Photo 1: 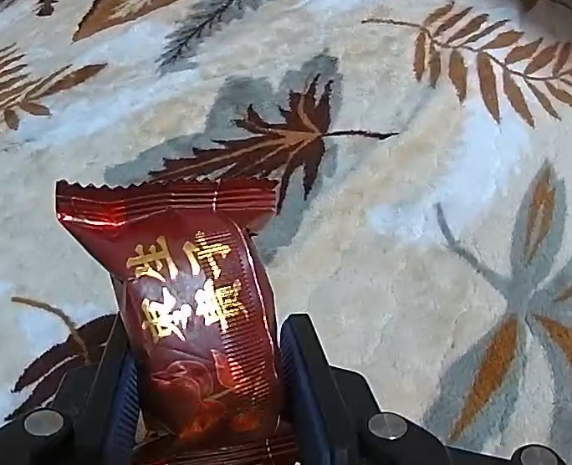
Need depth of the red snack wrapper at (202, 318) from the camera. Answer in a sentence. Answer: The range from the camera to the red snack wrapper at (202, 318) is 98 mm.
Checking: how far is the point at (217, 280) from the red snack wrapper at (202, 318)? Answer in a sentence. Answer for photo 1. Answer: Between the point at (217, 280) and the red snack wrapper at (202, 318), the distance is 8 mm.
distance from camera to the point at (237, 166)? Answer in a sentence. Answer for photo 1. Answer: From where the picture was taken, the point at (237, 166) is about 262 mm away.
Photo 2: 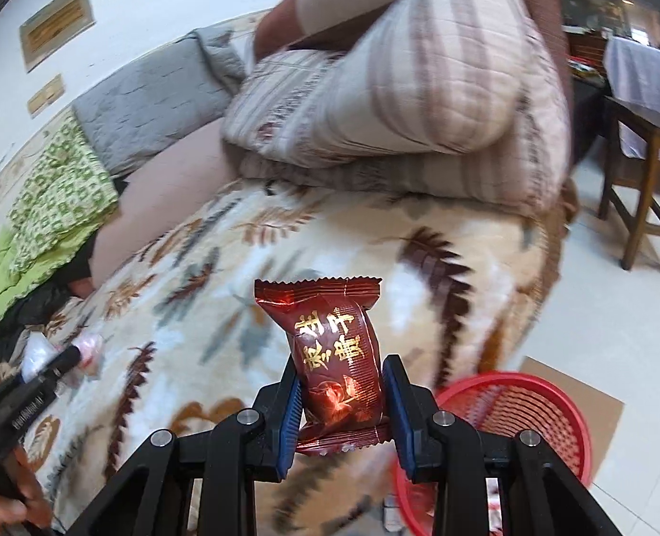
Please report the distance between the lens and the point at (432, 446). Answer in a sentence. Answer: The distance from the camera to the point at (432, 446) is 64 mm.
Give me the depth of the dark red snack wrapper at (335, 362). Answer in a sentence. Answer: The camera is separated from the dark red snack wrapper at (335, 362) by 97 mm.
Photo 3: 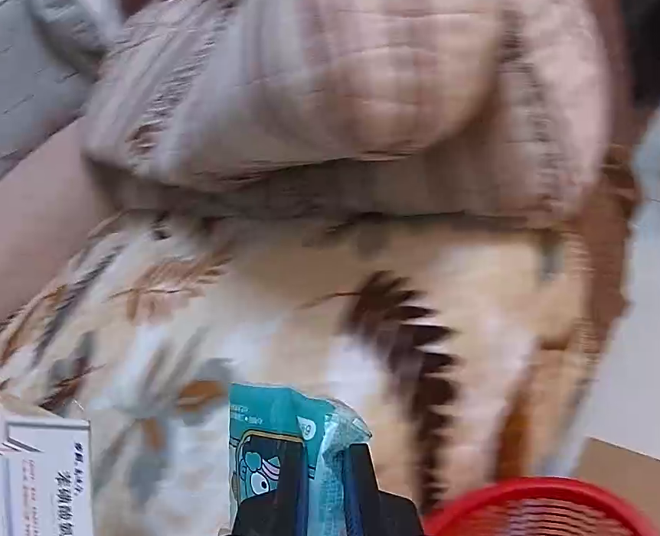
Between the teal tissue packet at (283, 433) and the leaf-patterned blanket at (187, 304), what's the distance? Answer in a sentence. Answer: The distance from the teal tissue packet at (283, 433) to the leaf-patterned blanket at (187, 304) is 336 mm.
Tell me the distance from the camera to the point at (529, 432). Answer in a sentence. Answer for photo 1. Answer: The image puts the point at (529, 432) at a depth of 155 mm.
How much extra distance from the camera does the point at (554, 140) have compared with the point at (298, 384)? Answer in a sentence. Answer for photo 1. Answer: The front-to-back separation from the point at (298, 384) back to the point at (554, 140) is 148 mm.
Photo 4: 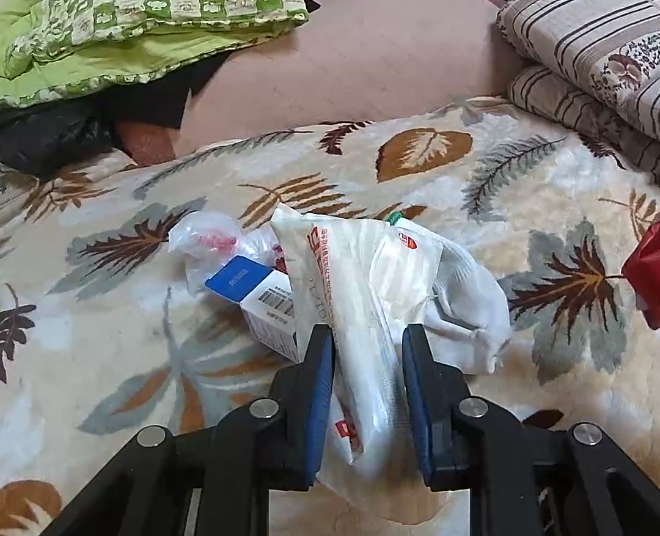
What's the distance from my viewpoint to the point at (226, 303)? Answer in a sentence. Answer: The camera depth at the point at (226, 303) is 250 mm.
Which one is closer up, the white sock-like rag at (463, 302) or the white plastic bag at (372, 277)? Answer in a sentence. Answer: In the comparison between the white sock-like rag at (463, 302) and the white plastic bag at (372, 277), the closer to the camera is the white plastic bag.
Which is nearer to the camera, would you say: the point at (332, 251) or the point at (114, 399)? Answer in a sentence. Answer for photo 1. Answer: In the depth comparison of the point at (332, 251) and the point at (114, 399), the closer one is the point at (114, 399).
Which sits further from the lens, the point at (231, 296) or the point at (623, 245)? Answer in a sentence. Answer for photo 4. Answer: In terms of distance to the camera, between the point at (623, 245) and the point at (231, 296) the larger belongs to the point at (623, 245).
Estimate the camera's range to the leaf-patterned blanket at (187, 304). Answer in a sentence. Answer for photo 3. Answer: The leaf-patterned blanket at (187, 304) sits 438 mm from the camera.
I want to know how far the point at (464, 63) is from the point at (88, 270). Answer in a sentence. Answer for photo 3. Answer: Between the point at (464, 63) and the point at (88, 270), the distance is 611 mm.
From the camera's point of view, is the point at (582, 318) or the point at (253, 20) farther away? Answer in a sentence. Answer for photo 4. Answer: Between the point at (253, 20) and the point at (582, 318), the more distant from the lens is the point at (253, 20).
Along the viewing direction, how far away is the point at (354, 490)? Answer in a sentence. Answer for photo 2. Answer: The point at (354, 490) sits 260 mm from the camera.
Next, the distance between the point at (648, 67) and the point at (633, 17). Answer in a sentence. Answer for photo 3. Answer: The estimated distance from the point at (633, 17) to the point at (648, 67) is 172 mm.
